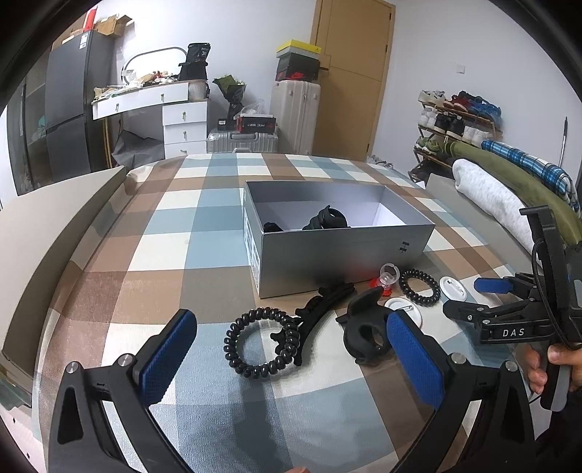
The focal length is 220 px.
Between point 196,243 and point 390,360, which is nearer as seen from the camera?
point 390,360

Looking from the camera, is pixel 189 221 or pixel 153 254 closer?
pixel 153 254

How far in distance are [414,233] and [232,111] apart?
6.175 feet

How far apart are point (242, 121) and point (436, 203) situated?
1247mm

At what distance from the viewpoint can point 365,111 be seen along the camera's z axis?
1968 mm

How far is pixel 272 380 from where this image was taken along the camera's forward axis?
0.418 feet

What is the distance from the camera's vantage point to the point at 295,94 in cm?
133.8

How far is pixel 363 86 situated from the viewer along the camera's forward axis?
1787mm

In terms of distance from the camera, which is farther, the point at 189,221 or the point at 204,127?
the point at 204,127

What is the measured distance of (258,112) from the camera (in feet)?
4.996

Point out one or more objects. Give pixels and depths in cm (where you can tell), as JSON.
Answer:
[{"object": "door", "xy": [349, 80], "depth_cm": 172.5}, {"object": "grey box", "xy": [342, 251], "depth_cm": 17.4}, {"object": "checked bedspread", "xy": [164, 240], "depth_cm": 22.3}, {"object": "long black clip", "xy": [320, 309], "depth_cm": 16.9}, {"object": "larger coil tie", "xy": [262, 342]}, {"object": "white dresser", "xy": [175, 116], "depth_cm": 124.0}]

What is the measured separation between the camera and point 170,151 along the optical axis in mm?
1403

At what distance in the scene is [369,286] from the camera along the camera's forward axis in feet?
0.679

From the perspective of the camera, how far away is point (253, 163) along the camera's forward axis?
47.0cm

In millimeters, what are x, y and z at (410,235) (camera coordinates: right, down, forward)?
(115, -12, 194)

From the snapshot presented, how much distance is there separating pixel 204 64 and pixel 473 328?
190.4 cm

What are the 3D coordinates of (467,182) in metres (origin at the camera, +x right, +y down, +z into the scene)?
(0.386, -0.145, 0.363)

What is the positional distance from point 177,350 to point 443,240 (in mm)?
386
